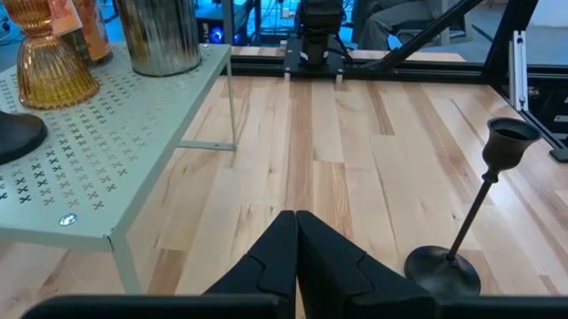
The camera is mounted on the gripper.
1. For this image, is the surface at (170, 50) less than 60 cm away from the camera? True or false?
true
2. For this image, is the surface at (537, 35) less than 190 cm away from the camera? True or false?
false
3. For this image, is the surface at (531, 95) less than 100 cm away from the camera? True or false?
true
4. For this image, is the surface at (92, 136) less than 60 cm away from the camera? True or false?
true
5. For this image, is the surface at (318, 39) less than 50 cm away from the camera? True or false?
false
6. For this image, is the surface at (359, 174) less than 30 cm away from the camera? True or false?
false
